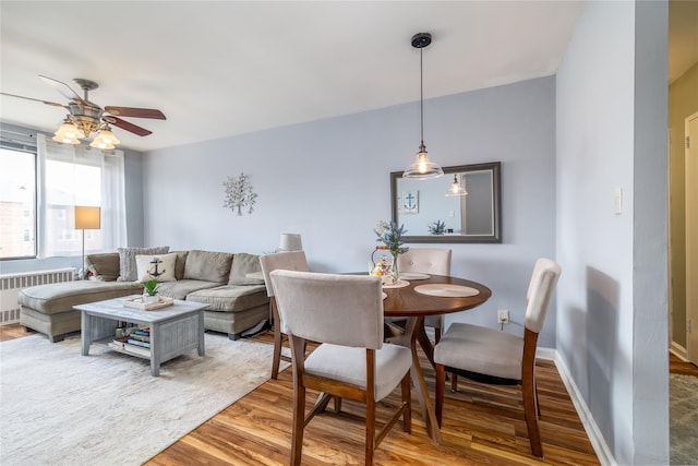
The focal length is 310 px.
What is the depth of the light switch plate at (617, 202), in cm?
132.3
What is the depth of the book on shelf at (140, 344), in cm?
252.5
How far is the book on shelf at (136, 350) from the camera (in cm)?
251.6
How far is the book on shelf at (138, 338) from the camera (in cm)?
254.3
